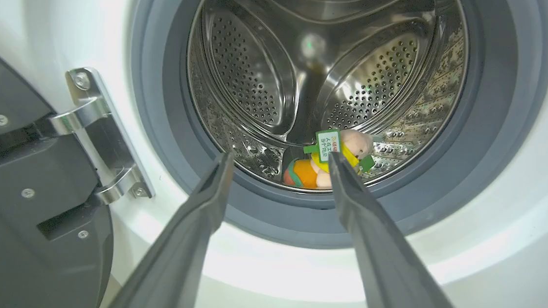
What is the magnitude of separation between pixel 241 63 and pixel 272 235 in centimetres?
42.5

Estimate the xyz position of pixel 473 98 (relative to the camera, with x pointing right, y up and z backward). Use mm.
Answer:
(190, 53, -213)

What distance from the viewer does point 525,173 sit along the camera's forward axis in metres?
0.204

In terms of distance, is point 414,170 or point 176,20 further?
point 414,170

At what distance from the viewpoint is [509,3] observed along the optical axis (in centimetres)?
13.7

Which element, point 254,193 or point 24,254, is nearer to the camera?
point 24,254

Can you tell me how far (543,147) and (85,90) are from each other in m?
0.401

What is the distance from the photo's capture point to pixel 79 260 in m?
0.221

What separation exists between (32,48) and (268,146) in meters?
0.494

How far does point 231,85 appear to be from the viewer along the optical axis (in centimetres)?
59.8

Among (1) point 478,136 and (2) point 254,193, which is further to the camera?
(2) point 254,193

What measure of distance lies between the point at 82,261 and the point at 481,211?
39.2cm

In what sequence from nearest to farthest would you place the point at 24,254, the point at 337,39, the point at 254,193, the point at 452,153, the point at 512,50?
the point at 512,50 → the point at 24,254 → the point at 452,153 → the point at 254,193 → the point at 337,39

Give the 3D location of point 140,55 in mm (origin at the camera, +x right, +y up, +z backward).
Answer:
(-106, 78, -189)

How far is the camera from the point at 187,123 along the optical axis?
263 millimetres

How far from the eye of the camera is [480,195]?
0.736 ft

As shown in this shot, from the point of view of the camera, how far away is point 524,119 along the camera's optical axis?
6.83 inches

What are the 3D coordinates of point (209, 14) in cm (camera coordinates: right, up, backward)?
(-14.2, 30.4, -51.3)

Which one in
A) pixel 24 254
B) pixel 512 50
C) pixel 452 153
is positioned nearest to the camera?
pixel 512 50

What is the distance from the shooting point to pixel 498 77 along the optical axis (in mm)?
179

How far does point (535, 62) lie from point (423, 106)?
0.358 m

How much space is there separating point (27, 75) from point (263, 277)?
1.063 feet

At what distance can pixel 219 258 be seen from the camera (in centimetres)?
32.2
